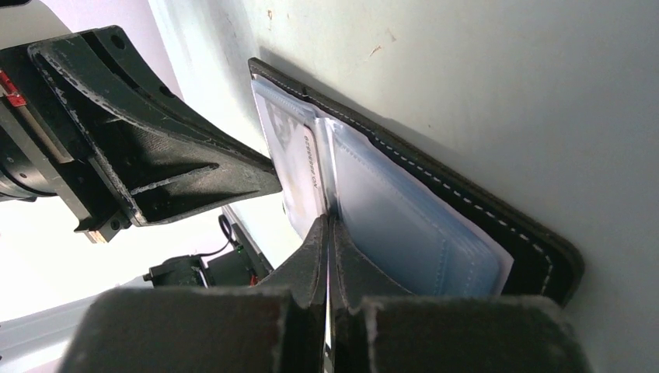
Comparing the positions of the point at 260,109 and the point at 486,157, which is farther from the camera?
the point at 260,109

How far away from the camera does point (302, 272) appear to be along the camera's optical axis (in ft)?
0.281

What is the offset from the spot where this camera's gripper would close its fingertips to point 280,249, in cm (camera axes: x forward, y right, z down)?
(16.2, -4.6, 4.1)

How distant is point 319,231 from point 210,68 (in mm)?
242

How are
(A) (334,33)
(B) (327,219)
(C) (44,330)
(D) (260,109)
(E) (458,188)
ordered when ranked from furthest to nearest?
(C) (44,330), (D) (260,109), (B) (327,219), (A) (334,33), (E) (458,188)

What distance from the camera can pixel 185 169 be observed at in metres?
0.183

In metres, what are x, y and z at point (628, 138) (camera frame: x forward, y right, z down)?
(0.046, 0.041, -0.007)

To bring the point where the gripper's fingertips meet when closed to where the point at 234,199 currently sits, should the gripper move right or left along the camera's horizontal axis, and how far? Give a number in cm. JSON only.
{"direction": "left", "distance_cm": 5.4}

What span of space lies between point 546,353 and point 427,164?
56 millimetres

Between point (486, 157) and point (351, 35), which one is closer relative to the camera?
point (486, 157)

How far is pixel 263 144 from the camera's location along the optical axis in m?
0.229

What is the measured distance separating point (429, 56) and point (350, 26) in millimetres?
31

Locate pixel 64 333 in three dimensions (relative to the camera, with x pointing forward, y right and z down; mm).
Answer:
(380, -306, 168)

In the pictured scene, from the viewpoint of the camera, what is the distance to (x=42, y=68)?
14.4cm

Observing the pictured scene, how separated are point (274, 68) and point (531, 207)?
124mm

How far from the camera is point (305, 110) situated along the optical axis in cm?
12.3

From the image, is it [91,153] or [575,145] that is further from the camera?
[91,153]

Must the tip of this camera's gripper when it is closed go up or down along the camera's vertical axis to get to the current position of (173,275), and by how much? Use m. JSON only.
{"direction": "down", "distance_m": 0.106}

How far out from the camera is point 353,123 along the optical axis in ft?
0.340

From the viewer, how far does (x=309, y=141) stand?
0.414 ft

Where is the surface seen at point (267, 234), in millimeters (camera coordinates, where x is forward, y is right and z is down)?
(343, -66, 49)

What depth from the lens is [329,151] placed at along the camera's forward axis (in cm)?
12.0

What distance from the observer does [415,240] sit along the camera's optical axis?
0.090 m

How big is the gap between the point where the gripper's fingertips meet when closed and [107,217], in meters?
0.122

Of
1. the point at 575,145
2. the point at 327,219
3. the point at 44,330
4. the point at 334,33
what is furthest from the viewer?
the point at 44,330

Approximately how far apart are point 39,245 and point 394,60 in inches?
32.71

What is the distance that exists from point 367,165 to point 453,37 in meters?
0.043
